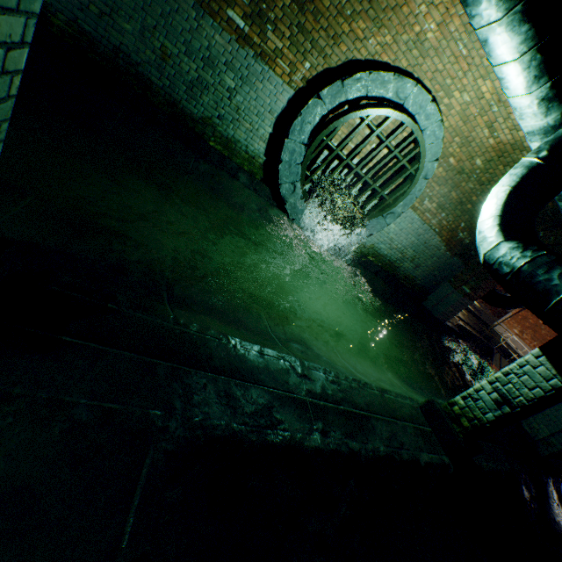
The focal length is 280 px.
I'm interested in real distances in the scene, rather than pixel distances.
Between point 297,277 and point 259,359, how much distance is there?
3.27 meters

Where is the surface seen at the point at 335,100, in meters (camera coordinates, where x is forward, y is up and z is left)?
(5.00, 3.21, -0.98)

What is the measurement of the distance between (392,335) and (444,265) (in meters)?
3.49

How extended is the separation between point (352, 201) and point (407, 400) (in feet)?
14.3

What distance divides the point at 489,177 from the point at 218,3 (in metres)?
6.42

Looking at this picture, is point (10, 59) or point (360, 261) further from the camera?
point (360, 261)

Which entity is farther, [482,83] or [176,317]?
[482,83]

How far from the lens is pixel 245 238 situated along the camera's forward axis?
513 centimetres

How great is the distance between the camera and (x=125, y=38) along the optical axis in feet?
13.9

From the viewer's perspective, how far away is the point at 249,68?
4.74 meters

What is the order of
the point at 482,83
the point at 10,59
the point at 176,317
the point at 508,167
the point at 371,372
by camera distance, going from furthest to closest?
the point at 508,167
the point at 482,83
the point at 371,372
the point at 176,317
the point at 10,59

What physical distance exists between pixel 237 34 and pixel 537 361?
6.08 metres

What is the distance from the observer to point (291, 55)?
4707mm

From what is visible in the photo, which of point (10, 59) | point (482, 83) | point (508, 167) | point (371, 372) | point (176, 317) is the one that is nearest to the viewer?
point (10, 59)

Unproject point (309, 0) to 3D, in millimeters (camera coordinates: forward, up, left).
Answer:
(4230, 4224, -430)

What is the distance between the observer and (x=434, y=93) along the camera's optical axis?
511cm

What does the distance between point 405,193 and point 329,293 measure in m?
2.79

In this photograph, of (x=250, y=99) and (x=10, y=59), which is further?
(x=250, y=99)

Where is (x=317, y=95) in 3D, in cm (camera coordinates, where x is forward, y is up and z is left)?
(495, 327, -64)

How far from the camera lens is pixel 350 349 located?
445 centimetres

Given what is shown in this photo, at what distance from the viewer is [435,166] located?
19.9 ft

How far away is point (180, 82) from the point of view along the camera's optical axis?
4.70 m

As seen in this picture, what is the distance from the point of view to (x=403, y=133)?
579 centimetres
